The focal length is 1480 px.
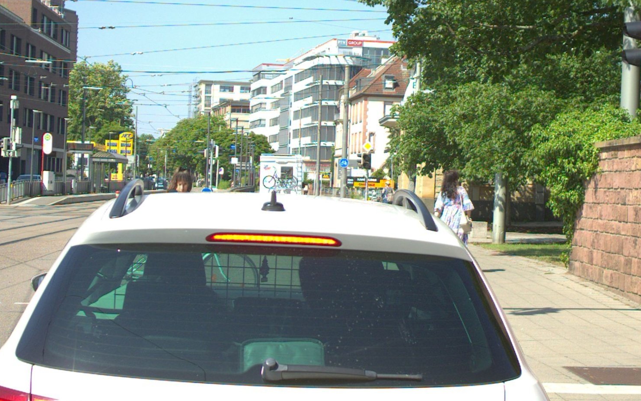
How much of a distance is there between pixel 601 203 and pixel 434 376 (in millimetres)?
18555

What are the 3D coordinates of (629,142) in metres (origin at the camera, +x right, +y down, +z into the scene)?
(4.17, -0.77, 19.98)

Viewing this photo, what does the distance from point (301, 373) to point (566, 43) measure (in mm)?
29752

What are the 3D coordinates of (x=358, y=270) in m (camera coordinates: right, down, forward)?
(0.10, 0.18, 3.94)

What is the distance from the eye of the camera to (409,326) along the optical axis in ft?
12.0

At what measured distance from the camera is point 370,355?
367 centimetres

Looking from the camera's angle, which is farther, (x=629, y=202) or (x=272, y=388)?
(x=629, y=202)

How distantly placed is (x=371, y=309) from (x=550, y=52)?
25620mm

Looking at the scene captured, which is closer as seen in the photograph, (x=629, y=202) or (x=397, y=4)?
(x=629, y=202)

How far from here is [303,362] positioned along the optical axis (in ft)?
12.2

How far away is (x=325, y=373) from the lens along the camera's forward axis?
379cm

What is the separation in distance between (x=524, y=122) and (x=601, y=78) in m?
2.42

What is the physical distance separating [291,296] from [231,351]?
9.1 inches

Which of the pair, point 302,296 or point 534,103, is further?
point 534,103

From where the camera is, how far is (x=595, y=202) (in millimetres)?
22230

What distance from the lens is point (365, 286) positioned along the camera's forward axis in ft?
12.5

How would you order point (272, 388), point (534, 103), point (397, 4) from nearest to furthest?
point (272, 388), point (397, 4), point (534, 103)

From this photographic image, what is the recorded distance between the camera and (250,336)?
3.89m

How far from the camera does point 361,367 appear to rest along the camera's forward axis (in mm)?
3689

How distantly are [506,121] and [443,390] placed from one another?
117ft

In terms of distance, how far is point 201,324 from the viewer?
3.78 metres

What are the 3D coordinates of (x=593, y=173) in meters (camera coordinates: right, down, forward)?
(4.04, -0.39, 21.98)

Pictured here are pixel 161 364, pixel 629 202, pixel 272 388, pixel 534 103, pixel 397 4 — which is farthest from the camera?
pixel 534 103
